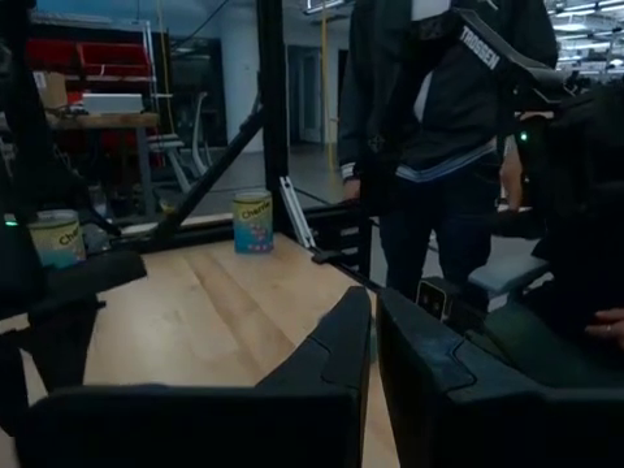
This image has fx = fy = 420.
Query: From this vantage point, how far off is pixel (364, 222)?
Result: 89.5 cm.
Query: How much farther from the viewer is pixel (116, 363) than pixel (388, 363)?
Result: 33.8 cm.
Query: Quick sanity check: pixel (221, 261) more than 160 cm out from the camera?
Result: No.
Query: Tell me the distance from the viewpoint to pixel (272, 148).
Result: 76.4 cm.
Query: How far is pixel (174, 342) from me, looking through this camera?
Result: 46.2 cm.
